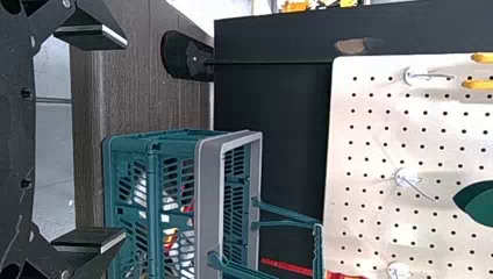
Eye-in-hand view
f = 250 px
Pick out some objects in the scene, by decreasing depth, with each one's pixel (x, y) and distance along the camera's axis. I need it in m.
1. white pegboard hook: [405, 177]; 0.437 m
2. white pegboard: [406, 136]; 0.436 m
3. white pegboard hook: [412, 74]; 0.422 m
4. teal plastic basket: [149, 178]; 0.284 m

